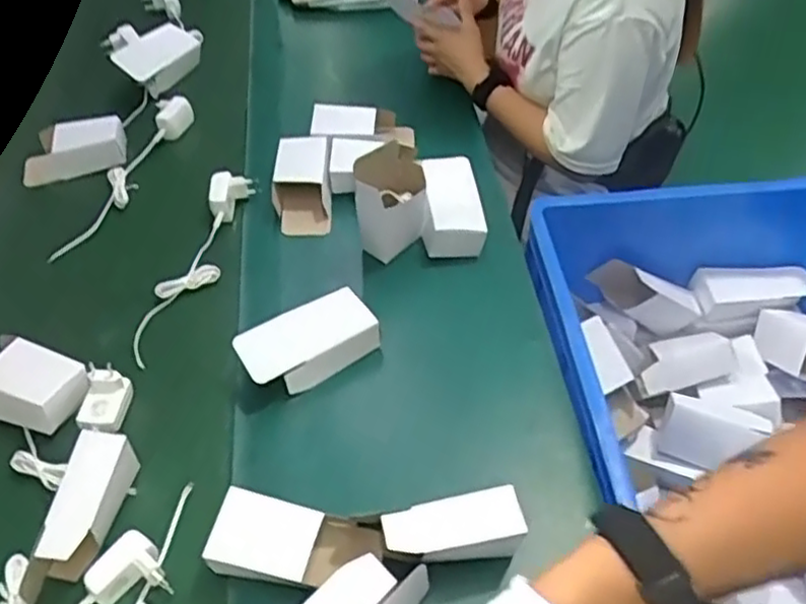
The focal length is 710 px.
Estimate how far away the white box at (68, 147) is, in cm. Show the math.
Opposite edges: (24, 162), (126, 140)
Actual size ≈ 14.8 cm
Apparent size = √((126 - 24)² + (162 - 140)²) = 104 px
Distance = focal length × actual size / apparent size = 710 × 14.8 / 104 = 101.0 cm
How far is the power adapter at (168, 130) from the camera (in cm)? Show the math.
Opposite edges: (176, 95), (55, 261)
Actual size ≈ 28.3 cm
Apparent size = √((176 - 55)² + (261 - 95)²) = 205 px
Distance = focal length × actual size / apparent size = 710 × 28.3 / 205 = 98.0 cm
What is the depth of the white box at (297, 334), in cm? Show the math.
Opposite edges: (248, 374), (373, 313)
Actual size ≈ 14.8 cm
Apparent size = √((373 - 248)² + (374 - 313)²) = 139 px
Distance = focal length × actual size / apparent size = 710 × 14.8 / 139 = 75.6 cm
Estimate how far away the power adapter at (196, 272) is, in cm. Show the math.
Opposite edges: (242, 175), (142, 370)
Actual size ≈ 26.5 cm
Apparent size = √((242 - 142)² + (370 - 175)²) = 219 px
Distance = focal length × actual size / apparent size = 710 × 26.5 / 219 = 85.9 cm
